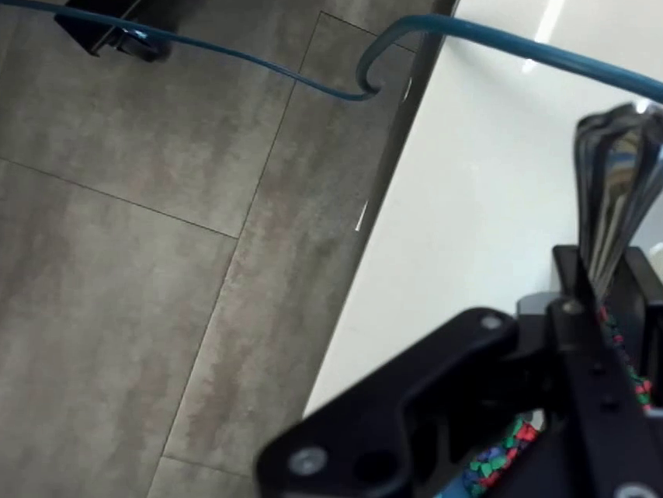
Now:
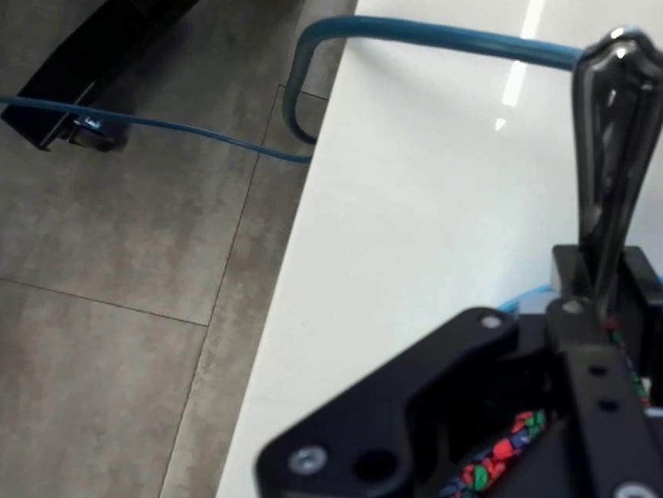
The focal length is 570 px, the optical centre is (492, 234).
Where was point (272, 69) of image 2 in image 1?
out of view
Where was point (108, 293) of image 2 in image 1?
[146, 198]
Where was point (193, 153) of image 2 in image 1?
[233, 72]
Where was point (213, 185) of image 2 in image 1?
[250, 104]
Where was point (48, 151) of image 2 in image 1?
[97, 56]
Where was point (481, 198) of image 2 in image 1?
[544, 183]
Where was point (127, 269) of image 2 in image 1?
[165, 178]
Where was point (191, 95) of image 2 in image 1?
[234, 12]
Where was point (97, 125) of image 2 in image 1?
[143, 35]
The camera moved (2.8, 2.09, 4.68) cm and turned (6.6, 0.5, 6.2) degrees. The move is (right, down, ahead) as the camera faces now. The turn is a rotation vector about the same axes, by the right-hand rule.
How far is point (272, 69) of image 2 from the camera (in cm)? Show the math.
In image 1: out of view, so can't triangulate
Estimated depth: about 105.2 cm
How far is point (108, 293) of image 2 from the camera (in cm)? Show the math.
In image 1: (146, 198)
Lens distortion: small
With the camera's turn undone = (146, 198) rotated by (-6.6, -0.5, -6.2) degrees = (140, 302)
Shift in x = 140 - 108 = 32 px
Pixels from centre = 140 - 492 = -352 px
Depth = (focal length * move right - pixels from centre * move ahead) / shift = (570 * 2.8 - (-352) * 4.68) / 32 = (1596 - (-1647.36)) / 32 = 3243.36 / 32 = 101.4 cm
